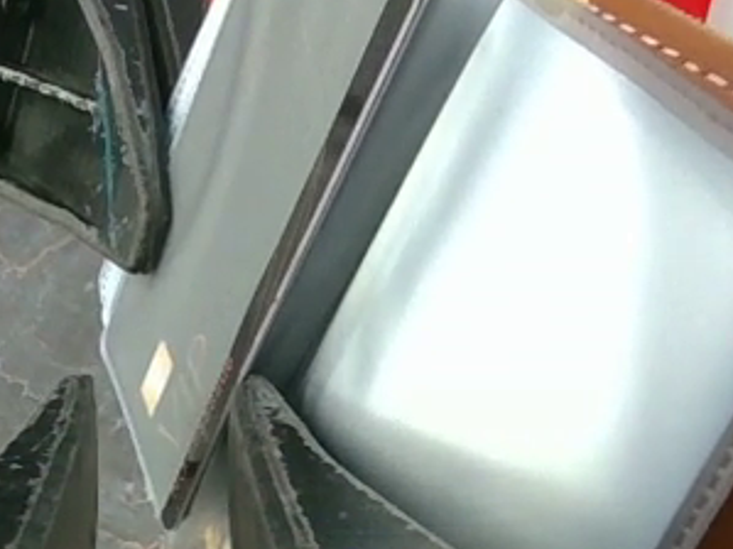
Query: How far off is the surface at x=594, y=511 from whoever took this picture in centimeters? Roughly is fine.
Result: around 11 centimetres
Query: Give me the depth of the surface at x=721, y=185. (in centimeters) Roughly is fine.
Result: around 11 centimetres
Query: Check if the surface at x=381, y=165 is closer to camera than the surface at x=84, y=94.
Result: yep
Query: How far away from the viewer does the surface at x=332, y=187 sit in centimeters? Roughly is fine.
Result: around 15 centimetres
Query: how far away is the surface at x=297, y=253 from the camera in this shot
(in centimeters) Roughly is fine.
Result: around 15 centimetres
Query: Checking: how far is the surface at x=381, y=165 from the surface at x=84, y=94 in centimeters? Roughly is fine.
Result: around 8 centimetres
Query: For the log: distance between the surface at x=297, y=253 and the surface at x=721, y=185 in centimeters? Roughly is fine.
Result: around 6 centimetres
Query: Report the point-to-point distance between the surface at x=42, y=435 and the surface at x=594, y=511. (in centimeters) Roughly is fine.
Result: around 6 centimetres
